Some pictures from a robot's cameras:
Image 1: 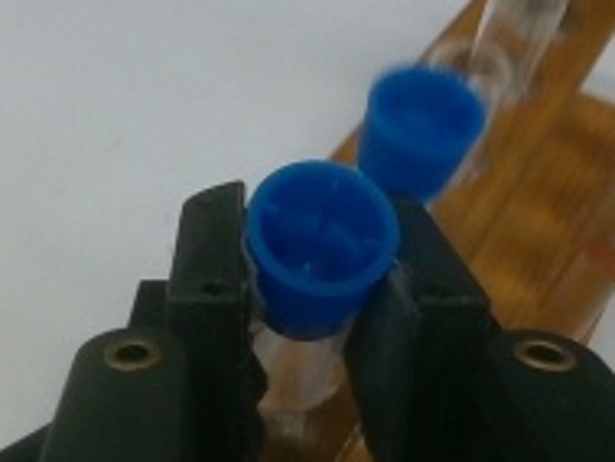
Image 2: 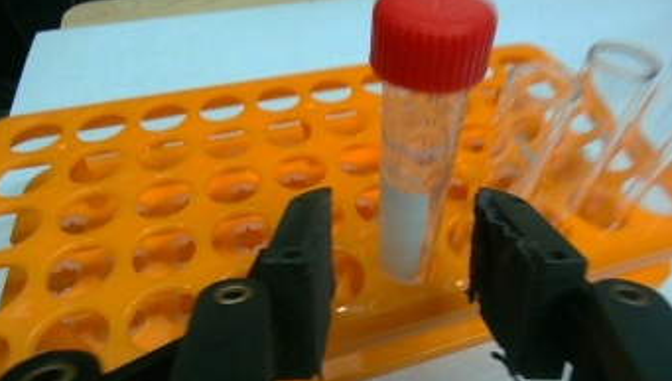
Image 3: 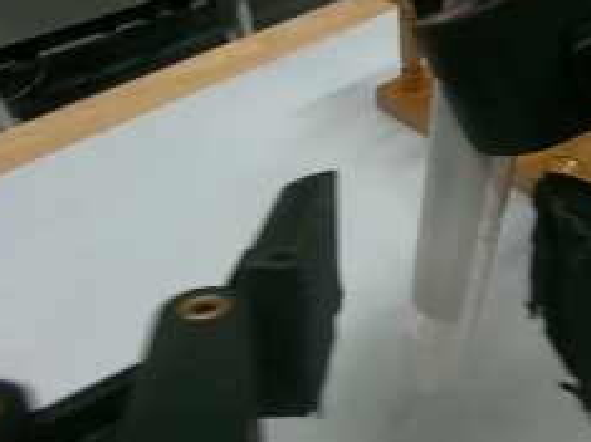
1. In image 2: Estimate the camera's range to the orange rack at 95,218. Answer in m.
0.143
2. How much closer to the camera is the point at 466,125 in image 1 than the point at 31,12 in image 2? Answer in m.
1.068
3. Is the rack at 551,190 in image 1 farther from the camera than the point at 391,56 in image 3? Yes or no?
No.
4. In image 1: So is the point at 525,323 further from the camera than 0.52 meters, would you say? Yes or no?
No.
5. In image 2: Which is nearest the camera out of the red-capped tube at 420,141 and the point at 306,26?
red-capped tube at 420,141
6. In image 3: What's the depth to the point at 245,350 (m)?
0.067
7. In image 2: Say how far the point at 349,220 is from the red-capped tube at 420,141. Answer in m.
0.058
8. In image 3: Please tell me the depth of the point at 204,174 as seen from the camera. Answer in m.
0.333
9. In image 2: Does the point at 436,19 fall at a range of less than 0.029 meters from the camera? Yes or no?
No.
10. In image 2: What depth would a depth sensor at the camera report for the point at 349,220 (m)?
0.135
